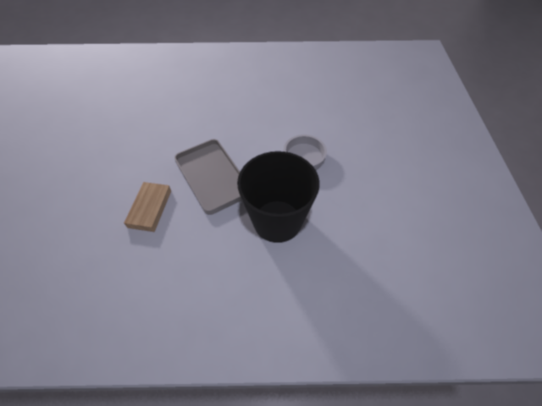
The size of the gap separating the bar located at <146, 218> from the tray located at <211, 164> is 0.022 metres.
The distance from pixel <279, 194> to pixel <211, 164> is 0.110 metres.
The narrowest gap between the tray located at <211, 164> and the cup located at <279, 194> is 0.020 metres.
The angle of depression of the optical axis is 56°.
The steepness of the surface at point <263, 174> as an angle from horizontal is 80°.
